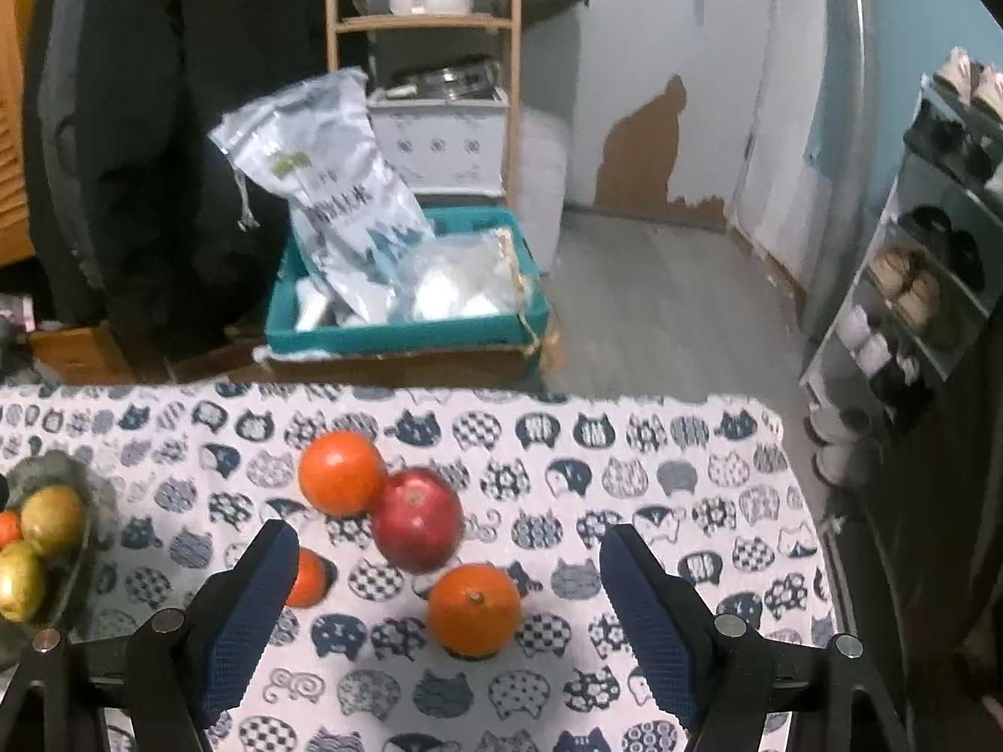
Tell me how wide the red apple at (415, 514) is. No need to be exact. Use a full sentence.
The red apple at (415, 514) has a width of 6 cm.
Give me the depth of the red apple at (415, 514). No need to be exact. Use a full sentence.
Along the camera's viewing axis, the red apple at (415, 514) is 31 cm out.
